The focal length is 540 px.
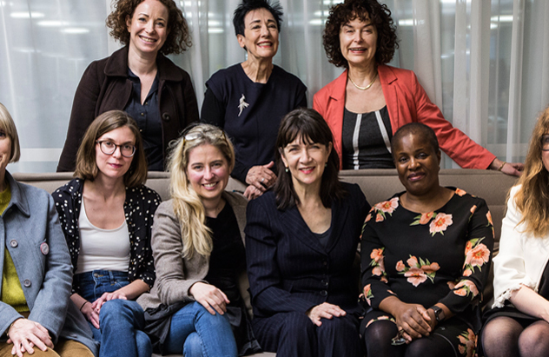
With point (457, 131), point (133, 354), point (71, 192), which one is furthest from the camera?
point (457, 131)

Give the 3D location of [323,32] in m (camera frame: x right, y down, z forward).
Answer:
(0.27, -0.80, 2.97)

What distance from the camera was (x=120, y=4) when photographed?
2.79 metres

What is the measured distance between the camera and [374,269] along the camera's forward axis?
1992 mm

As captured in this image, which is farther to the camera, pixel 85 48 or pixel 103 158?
pixel 85 48

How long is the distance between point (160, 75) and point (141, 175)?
73cm

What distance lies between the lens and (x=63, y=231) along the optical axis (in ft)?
6.94

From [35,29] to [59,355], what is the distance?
2022 millimetres

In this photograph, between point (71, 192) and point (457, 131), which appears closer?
point (71, 192)

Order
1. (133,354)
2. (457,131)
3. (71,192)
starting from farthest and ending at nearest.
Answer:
1. (457,131)
2. (71,192)
3. (133,354)

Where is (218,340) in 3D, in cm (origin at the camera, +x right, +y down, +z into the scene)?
(-19, 53, 179)

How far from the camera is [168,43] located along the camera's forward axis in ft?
9.54

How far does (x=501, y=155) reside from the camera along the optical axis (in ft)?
10.3

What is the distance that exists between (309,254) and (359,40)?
4.11 ft

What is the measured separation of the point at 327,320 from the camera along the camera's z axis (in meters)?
1.83

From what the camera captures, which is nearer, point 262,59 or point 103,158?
point 103,158

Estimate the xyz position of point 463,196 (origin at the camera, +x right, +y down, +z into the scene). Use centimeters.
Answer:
(71, 7, 203)

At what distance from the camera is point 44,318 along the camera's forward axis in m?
1.77

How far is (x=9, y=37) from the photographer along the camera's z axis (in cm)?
302

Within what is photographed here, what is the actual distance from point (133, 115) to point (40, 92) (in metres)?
0.74

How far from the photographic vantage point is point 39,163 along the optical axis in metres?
3.14

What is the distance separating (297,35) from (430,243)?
1612 millimetres

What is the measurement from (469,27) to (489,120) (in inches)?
21.2
